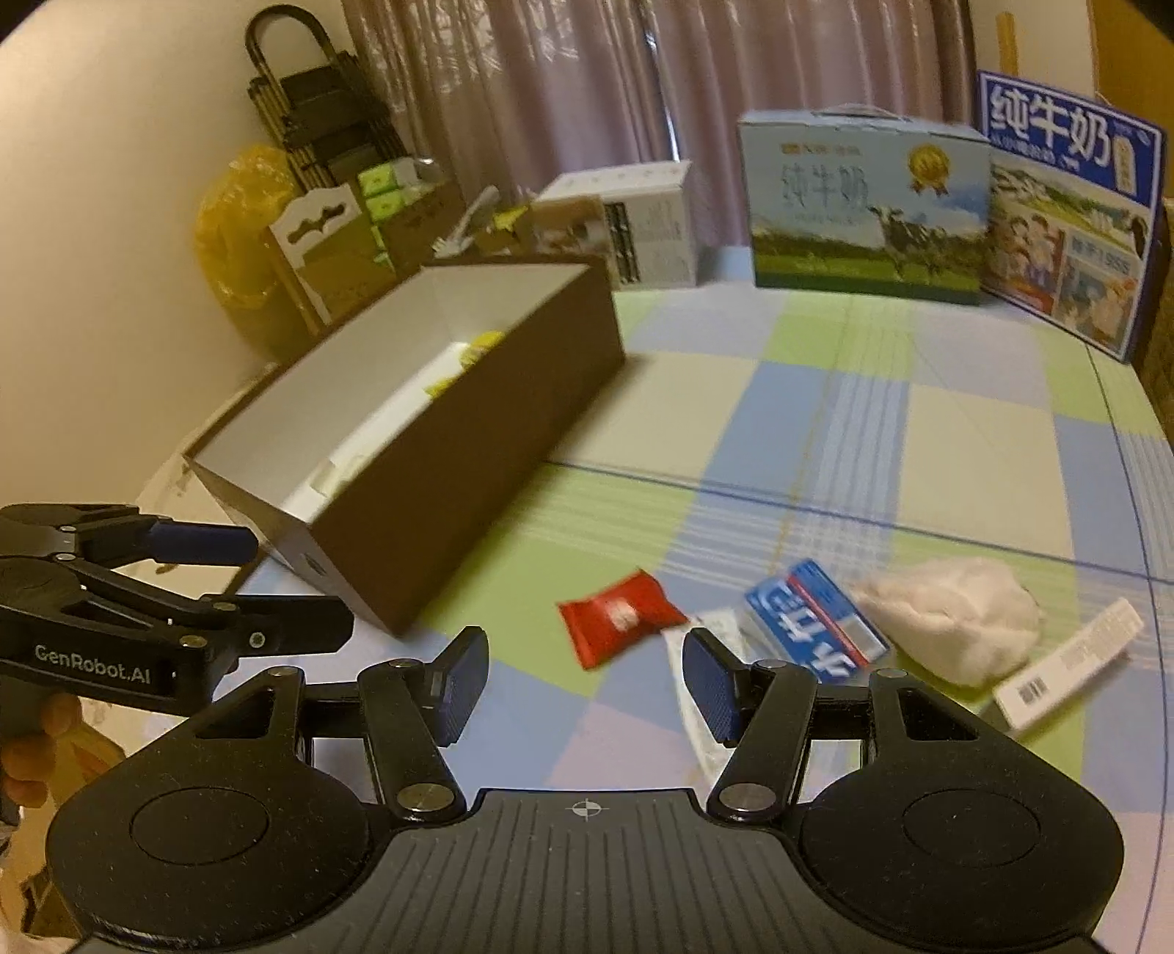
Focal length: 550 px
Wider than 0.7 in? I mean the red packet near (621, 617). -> Yep.
